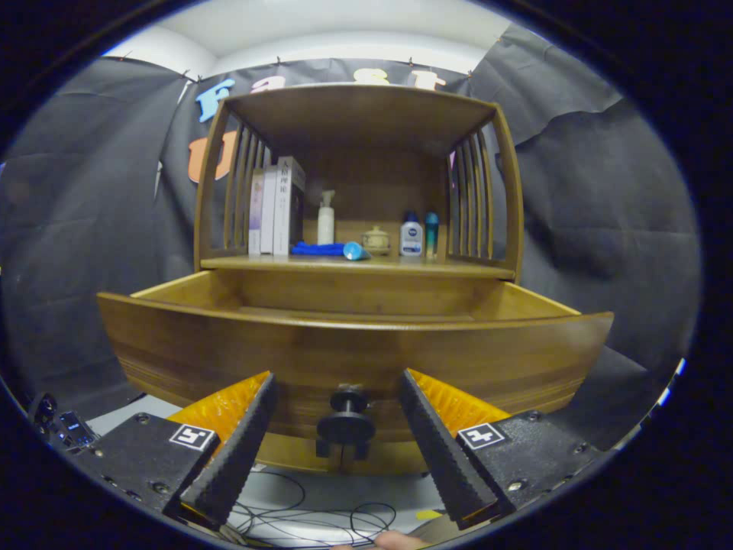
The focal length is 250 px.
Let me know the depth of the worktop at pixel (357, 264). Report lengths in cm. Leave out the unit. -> 37.0
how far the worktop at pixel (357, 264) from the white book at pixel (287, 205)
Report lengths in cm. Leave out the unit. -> 27.5
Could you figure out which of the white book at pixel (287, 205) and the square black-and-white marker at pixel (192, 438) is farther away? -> white book
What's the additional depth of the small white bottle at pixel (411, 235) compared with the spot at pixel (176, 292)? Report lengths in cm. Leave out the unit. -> 41.1
